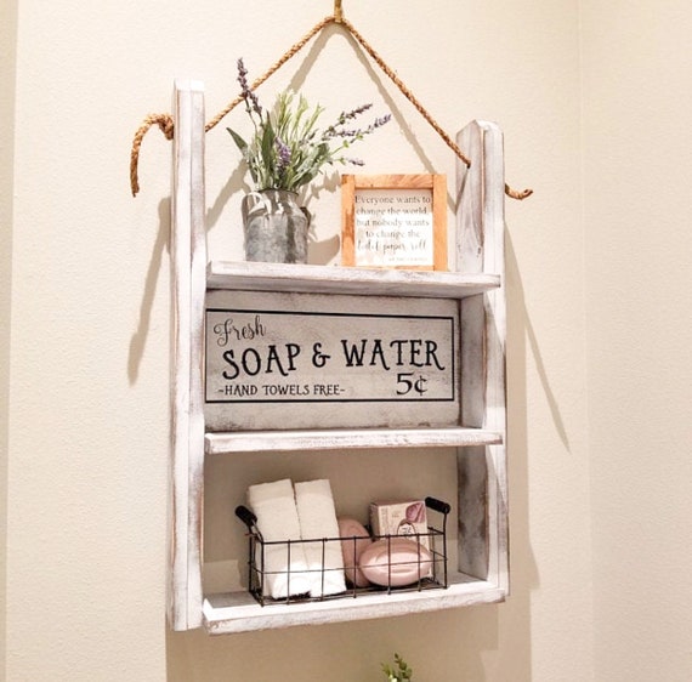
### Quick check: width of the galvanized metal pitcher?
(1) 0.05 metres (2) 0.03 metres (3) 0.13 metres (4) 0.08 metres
(4) 0.08 metres

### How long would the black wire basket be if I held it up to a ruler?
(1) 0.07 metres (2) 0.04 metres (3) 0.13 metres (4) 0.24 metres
(4) 0.24 metres

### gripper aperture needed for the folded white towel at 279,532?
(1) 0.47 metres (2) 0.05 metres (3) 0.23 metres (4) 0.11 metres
(2) 0.05 metres

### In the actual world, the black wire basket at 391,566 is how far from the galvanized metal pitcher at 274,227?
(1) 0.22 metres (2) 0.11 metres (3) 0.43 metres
(3) 0.43 metres

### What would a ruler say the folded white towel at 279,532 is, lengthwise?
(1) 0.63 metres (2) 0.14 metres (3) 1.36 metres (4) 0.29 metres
(2) 0.14 metres

